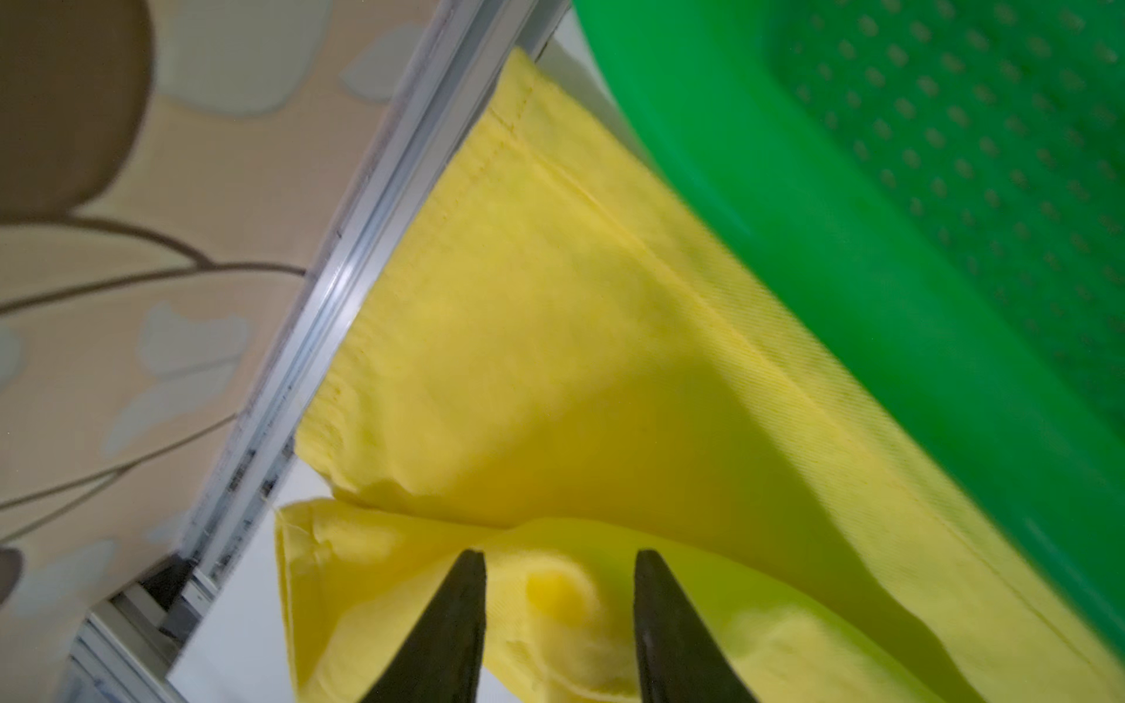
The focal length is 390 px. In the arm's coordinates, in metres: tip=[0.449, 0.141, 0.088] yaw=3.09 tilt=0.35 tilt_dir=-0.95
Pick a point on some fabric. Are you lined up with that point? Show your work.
Fabric: pixel (580, 399)
Going straight down, the gripper lands at: (597, 442)
Gap right in the picture ~ -0.008 m
Gap up in the picture ~ 0.018 m
Picture right, in the arm's axes = (cos(yaw), sin(yaw)) = (cos(3.09), sin(3.09)) = (-0.999, 0.052)
Picture up, in the arm's axes = (-sin(yaw), cos(yaw)) = (-0.052, -0.999)
Move = gap right * picture right + gap up * picture up = -0.008 * (-0.999, 0.052) + 0.018 * (-0.052, -0.999) = (0.007, -0.018) m
Target = tip + move = (0.449, 0.141) + (0.007, -0.018) = (0.456, 0.123) m
Distance to move = sqrt(0.007**2 + (-0.018)**2) = 0.019 m
Lined up (within 0.02 m)? 0.019 < 0.02, so yes
